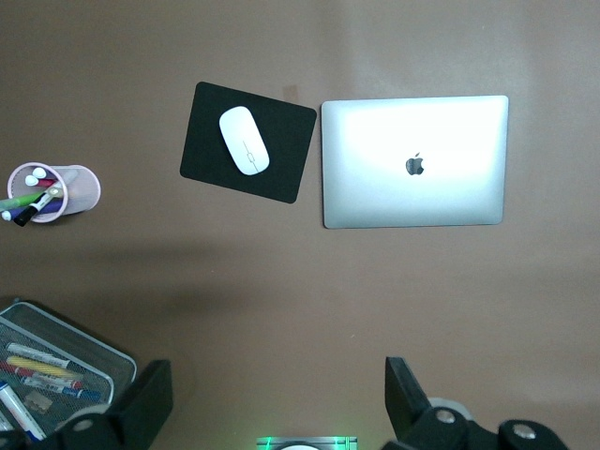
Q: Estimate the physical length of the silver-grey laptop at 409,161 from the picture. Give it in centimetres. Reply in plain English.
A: At full length, the silver-grey laptop at 409,161 measures close to 30.1 cm.
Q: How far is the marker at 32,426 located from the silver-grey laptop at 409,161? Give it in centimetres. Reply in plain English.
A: Straight-line distance, the marker at 32,426 to the silver-grey laptop at 409,161: 70.8 cm.
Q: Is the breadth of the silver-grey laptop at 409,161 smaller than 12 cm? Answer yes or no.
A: No.
